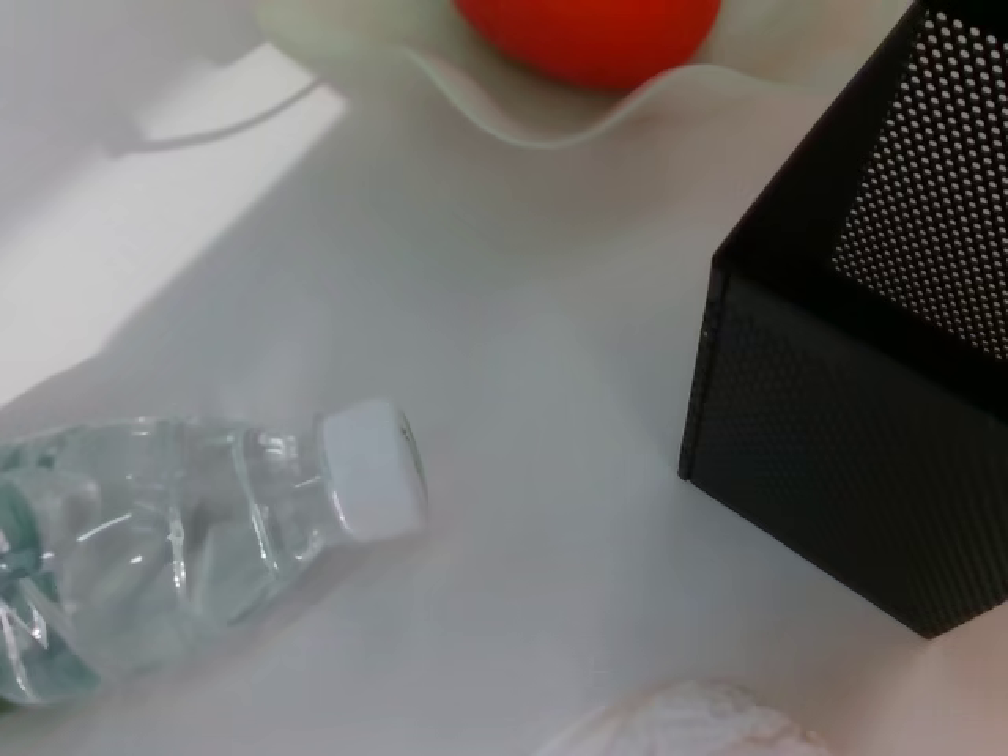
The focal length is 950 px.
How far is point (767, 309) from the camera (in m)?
0.147
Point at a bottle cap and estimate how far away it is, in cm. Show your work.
Location: (366, 441)
Edge pixels: (356, 405), (391, 537)
Apparent size = √((391 − 356)² + (537 − 405)²) = 137 px
Physical size ≈ 3.2 cm
Distance = focal length × physical size ÷ apparent size = 950 × 3.2 ÷ 137 = 22.2 cm
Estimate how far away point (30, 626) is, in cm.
20.3
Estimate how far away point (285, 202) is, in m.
0.296
